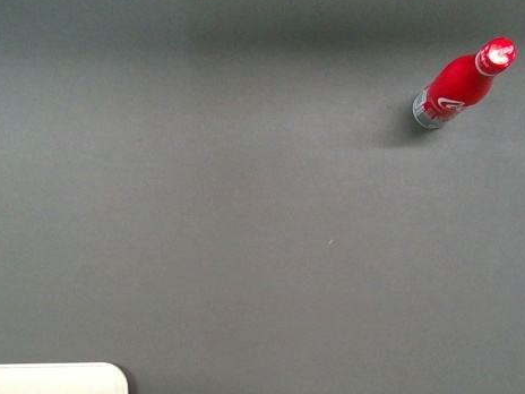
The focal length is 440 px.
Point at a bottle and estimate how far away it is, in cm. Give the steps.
Location: (463, 83)
Endpoints: (448, 65), (481, 99)
Apparent size = sqrt((481 - 448)^2 + (99 - 65)^2) = 47 px
Physical size: about 5.0 cm
Depth = focal length * physical size / apparent size = 440 * 5.0 / 47 = 46.8 cm
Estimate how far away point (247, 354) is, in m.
0.597
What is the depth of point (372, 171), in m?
0.577
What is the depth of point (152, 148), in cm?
58.1
